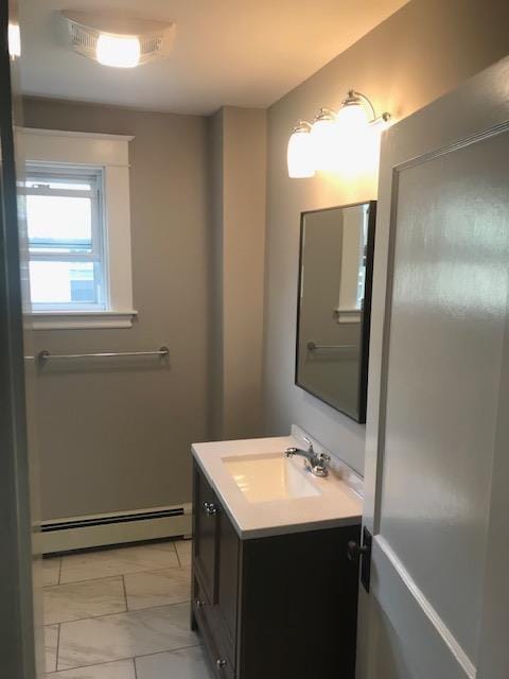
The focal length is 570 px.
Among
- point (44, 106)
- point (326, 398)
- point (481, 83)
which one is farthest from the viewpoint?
point (44, 106)

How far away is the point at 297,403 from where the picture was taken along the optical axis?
2516 mm

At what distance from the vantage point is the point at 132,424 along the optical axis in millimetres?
3072

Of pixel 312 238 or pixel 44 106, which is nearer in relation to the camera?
pixel 312 238

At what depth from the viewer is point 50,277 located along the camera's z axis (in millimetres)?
2943

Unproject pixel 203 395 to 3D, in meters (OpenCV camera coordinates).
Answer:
(-0.29, 0.31, 3.17)

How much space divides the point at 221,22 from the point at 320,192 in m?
0.71

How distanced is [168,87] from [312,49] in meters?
0.76

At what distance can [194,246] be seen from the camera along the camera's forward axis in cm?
304

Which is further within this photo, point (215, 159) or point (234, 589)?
point (215, 159)

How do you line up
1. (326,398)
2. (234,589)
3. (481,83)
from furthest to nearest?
(326,398), (234,589), (481,83)

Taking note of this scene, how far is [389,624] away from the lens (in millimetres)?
1323

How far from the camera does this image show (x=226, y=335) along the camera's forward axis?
2.88 meters

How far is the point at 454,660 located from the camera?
3.37ft

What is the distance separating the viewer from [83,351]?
2939 millimetres

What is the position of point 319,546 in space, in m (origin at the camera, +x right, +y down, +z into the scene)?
(0.20, 0.63, 1.71)

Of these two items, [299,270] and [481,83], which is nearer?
[481,83]

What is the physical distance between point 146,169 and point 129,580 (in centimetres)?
209

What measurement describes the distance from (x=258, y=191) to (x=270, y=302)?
557 millimetres

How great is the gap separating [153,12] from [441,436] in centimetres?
149

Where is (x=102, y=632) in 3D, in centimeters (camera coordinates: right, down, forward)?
(-66, 127, 244)

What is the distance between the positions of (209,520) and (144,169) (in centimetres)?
180

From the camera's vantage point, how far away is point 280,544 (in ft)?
5.50
